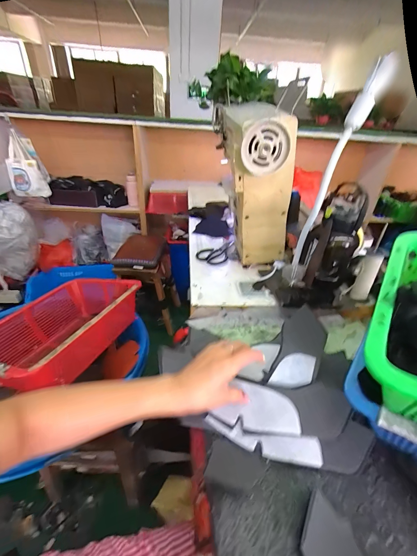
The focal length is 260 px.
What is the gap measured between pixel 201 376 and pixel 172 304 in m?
1.60

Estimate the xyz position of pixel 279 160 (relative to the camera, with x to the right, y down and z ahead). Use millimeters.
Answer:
(171, -283, 618)

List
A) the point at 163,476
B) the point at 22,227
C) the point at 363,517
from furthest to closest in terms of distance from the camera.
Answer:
the point at 22,227, the point at 163,476, the point at 363,517

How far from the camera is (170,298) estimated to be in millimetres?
1895

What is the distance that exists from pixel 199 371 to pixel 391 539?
0.30 metres

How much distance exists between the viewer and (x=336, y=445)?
377 millimetres

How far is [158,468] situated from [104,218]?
161.6cm

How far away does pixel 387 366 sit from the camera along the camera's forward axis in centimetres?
25.6

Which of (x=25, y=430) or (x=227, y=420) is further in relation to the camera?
(x=227, y=420)

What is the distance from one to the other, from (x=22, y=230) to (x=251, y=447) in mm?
1822

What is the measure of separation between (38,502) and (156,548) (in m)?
0.82

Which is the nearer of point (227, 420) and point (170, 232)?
point (227, 420)

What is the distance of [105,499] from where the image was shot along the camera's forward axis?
0.92 m

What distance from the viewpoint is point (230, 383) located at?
0.41 metres

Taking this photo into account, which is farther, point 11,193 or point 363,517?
point 11,193

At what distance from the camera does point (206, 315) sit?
658 millimetres

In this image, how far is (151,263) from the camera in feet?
4.43

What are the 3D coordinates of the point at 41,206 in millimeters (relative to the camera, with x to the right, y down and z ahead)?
(-1161, -500, 1785)

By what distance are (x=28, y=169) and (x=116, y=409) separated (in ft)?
6.24

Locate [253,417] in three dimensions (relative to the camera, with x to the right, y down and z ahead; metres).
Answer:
(0.068, 0.212, 0.388)

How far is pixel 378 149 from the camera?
1.79 meters

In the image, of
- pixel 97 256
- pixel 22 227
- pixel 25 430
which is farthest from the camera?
pixel 97 256

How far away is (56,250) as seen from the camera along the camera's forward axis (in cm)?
188.2
